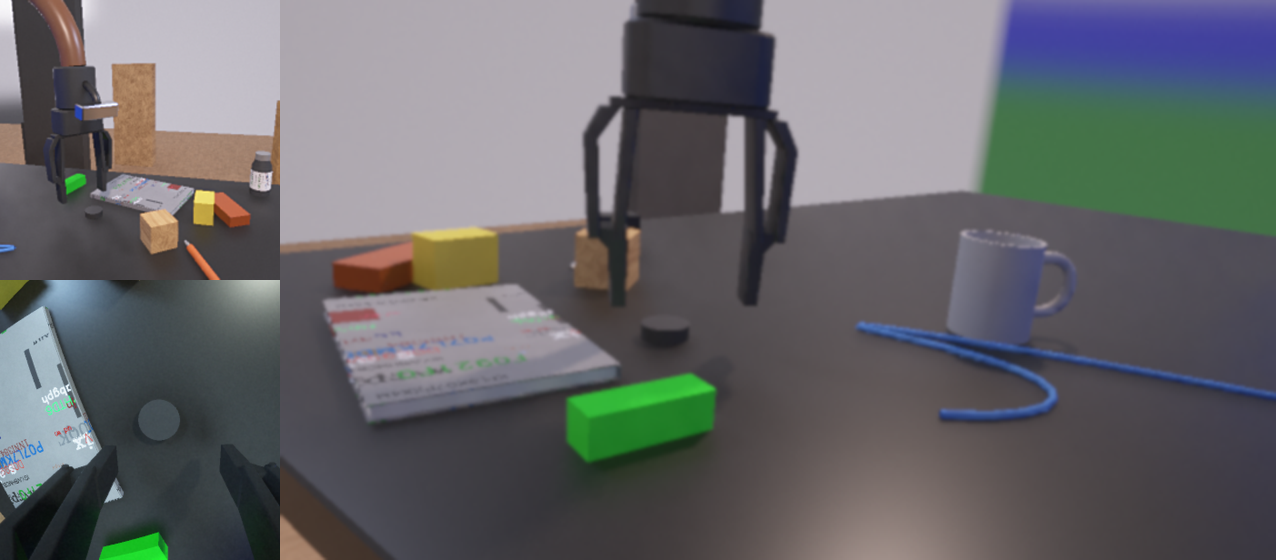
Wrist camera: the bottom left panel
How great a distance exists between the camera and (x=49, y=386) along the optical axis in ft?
0.633

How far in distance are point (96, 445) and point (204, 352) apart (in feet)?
0.401

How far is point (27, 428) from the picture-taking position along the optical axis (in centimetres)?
20.3

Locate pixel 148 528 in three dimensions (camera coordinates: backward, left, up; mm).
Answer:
(-221, -6, -112)

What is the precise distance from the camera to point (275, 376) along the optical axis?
178 millimetres

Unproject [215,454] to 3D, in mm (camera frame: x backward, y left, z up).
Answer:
(-198, -67, -31)

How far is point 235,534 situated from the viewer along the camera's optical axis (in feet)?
0.701

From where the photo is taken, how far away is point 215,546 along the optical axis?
21.9 cm

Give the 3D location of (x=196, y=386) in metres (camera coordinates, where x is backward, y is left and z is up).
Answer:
(-0.188, -0.047, 0.028)

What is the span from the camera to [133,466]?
0.684 ft

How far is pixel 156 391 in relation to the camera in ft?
0.632

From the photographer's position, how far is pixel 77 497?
0.310 feet

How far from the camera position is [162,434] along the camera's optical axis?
18.8cm
